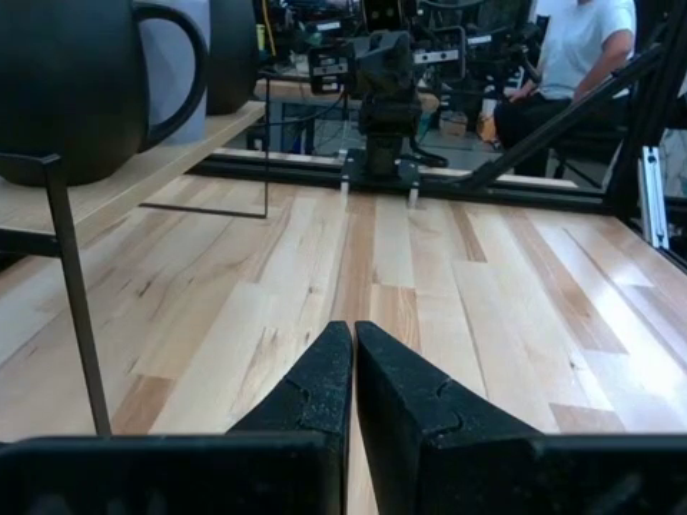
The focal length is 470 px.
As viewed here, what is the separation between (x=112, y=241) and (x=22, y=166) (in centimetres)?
30.7

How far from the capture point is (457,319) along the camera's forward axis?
1.405ft

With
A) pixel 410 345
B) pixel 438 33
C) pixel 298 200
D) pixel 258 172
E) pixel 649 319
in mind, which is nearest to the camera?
pixel 410 345

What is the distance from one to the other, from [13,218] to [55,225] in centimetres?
3.3

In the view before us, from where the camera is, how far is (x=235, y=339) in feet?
1.21

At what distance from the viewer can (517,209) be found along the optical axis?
718 mm

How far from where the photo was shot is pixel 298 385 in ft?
0.23

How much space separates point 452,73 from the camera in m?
0.57

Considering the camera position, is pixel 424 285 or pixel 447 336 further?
pixel 424 285

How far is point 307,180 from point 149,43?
1.593ft

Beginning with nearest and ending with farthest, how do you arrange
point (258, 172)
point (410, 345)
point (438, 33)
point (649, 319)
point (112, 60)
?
point (112, 60) < point (410, 345) < point (649, 319) < point (438, 33) < point (258, 172)

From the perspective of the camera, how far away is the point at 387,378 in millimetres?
77

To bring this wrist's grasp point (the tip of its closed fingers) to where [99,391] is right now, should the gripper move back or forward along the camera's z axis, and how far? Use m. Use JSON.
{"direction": "forward", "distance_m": 0.121}

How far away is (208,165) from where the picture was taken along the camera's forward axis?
74.3 cm

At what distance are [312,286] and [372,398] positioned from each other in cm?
37.4

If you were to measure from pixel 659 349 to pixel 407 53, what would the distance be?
39.5 cm

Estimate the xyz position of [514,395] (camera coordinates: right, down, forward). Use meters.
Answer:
(0.124, 0.100, 0.344)

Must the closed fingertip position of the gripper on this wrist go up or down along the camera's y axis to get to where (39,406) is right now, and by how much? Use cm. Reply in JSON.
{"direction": "down", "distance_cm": 7.7}

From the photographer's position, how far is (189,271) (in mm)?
460

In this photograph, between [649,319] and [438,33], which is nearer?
[649,319]

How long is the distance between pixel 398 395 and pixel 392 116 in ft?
2.00

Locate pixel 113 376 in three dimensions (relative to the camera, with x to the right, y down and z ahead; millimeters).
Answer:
(-162, 84, 314)

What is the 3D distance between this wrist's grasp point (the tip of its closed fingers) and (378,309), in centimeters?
32.3

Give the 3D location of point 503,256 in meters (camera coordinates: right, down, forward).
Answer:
(0.187, -0.001, 0.562)

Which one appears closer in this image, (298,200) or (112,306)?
(112,306)

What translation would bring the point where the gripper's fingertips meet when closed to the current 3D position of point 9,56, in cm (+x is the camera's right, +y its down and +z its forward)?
(-14.6, -10.7, 7.9)

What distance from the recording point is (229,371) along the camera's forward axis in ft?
1.09
